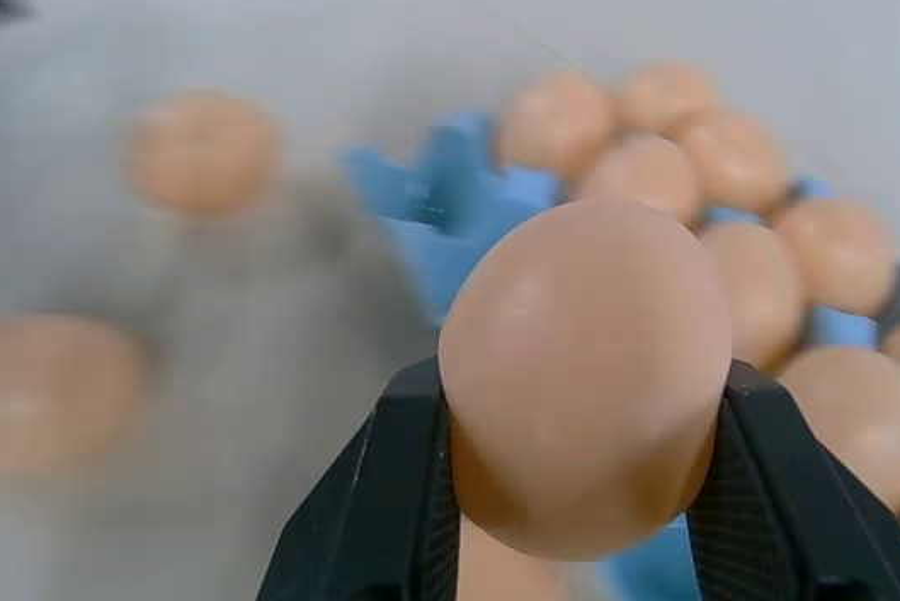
- Width across the egg, please. Answer in cm. Answer in JSON.
- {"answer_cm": 3.3}
- Compute the depth of the egg in camera coordinates. Answer in cm. Answer in JSON.
- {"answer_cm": 7.3}
